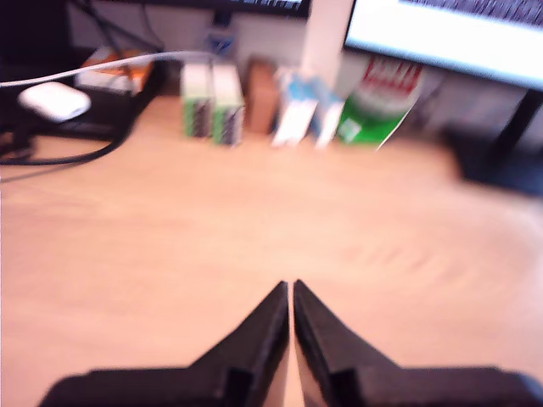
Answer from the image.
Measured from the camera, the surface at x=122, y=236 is 0.322 m away.
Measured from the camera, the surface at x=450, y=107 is 0.601 m away.
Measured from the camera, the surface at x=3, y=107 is 0.410 m away.
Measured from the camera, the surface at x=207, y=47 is 0.544 m away.
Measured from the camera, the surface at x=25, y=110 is 0.411 m away.
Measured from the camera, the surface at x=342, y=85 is 0.592 m away.
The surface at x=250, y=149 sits 0.506 m from the camera.
